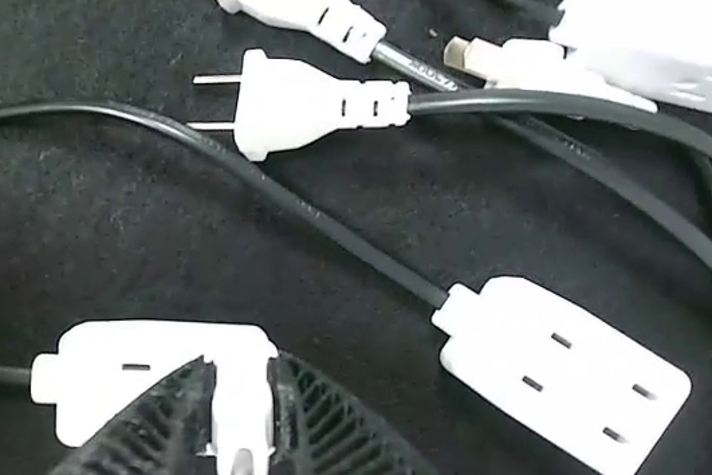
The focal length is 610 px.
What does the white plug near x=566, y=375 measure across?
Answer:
2.8 centimetres
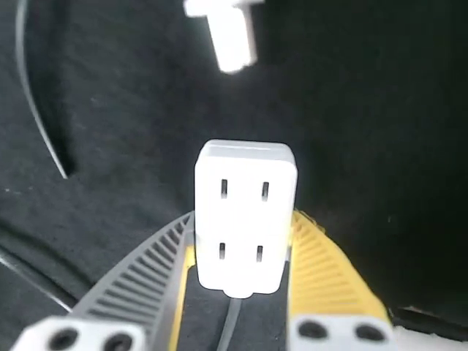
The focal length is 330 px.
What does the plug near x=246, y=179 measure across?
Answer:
3.0 centimetres
